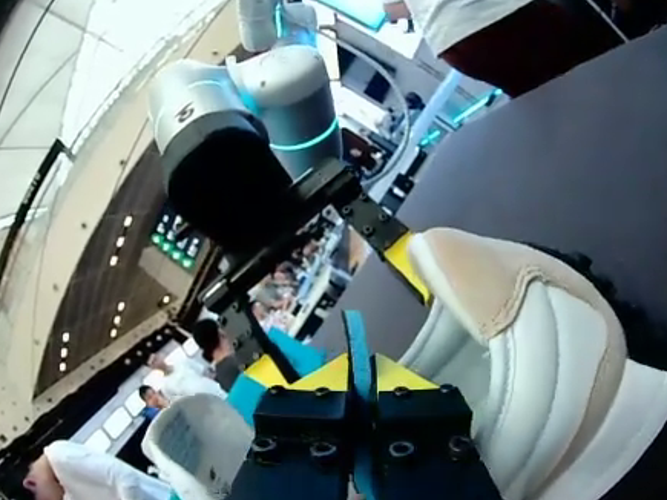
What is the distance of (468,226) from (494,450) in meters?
0.357

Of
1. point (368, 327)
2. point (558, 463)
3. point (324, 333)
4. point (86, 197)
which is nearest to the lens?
point (558, 463)

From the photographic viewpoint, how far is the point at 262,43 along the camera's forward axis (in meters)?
0.567

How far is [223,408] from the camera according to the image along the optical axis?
138 mm

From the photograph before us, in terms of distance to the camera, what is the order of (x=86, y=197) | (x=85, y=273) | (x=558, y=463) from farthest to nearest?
(x=85, y=273) > (x=86, y=197) > (x=558, y=463)

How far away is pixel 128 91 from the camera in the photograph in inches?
166.40

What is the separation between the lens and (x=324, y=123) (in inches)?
14.03

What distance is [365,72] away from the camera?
5222 millimetres

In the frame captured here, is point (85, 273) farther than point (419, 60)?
Yes

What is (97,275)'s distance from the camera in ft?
17.616

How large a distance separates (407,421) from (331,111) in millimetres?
356

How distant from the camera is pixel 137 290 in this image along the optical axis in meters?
6.363

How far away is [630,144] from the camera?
0.500 feet

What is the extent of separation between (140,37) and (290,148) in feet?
19.207

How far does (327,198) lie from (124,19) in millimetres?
5901

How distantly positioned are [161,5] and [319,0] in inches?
186.19

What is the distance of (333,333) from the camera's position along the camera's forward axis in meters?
0.778

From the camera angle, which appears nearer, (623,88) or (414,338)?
(623,88)

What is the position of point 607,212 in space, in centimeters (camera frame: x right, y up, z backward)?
(18.2, 2.3, -15.8)

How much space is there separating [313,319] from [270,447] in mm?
2063

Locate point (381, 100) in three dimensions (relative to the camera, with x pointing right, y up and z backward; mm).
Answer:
(799, 2616, -5217)

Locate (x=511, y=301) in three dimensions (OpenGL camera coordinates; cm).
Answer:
(4.6, -1.4, -7.6)

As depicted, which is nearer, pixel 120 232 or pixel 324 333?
pixel 324 333
